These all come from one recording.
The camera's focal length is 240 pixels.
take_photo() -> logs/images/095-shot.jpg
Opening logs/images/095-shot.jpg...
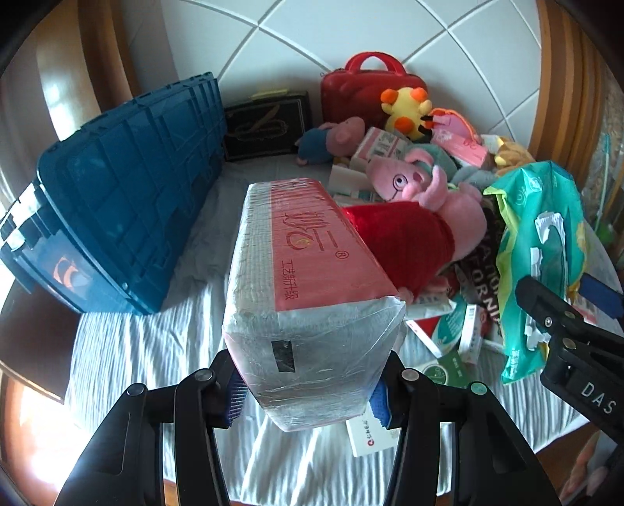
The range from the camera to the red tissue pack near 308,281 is 2.7 inches.
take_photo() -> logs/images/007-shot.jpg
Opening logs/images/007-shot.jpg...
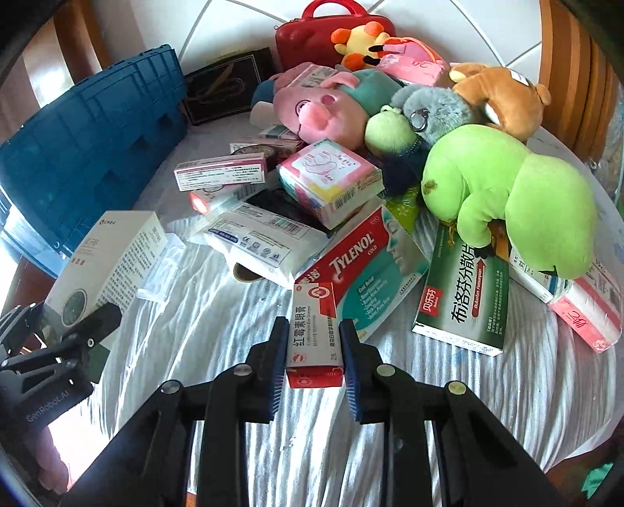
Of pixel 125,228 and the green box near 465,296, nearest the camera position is pixel 125,228.
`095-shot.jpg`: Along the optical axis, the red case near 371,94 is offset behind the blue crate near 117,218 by 10.7 inches.
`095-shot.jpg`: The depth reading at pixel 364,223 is 7.8 inches.
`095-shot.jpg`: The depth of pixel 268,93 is 22.5 inches.
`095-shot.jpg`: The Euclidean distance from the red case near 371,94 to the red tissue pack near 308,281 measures 25.0 inches.
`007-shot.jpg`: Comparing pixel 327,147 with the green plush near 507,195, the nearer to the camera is the green plush near 507,195.
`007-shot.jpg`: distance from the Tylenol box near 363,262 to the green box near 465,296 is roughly 3.8 inches
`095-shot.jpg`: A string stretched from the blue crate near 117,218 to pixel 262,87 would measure 26.0 inches.
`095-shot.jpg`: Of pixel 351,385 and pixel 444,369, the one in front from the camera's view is pixel 351,385.
